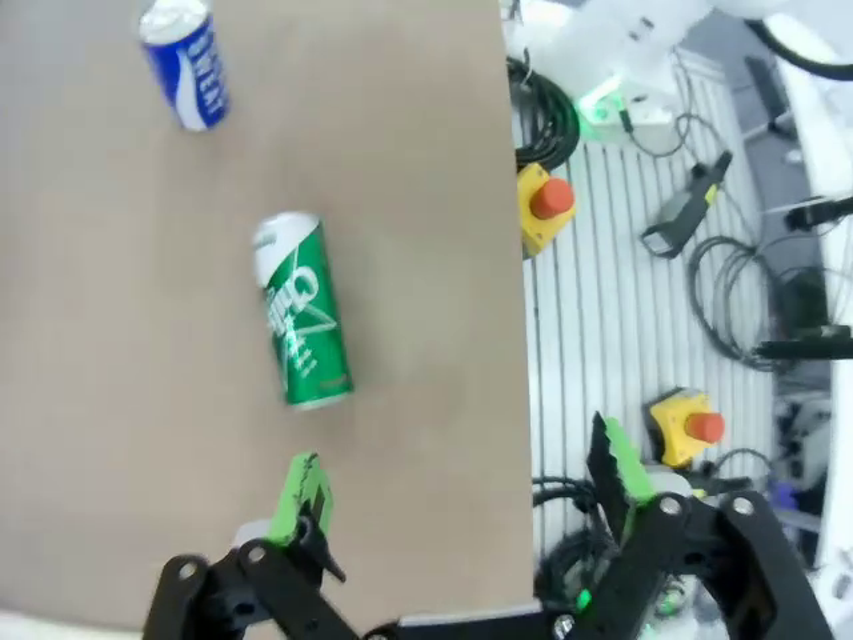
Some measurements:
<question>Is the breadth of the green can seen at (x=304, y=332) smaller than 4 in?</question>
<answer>Yes</answer>
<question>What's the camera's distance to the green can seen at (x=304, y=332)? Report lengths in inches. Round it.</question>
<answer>13 in, roughly.</answer>
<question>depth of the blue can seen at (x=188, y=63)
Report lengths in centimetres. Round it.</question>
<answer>26 cm.</answer>
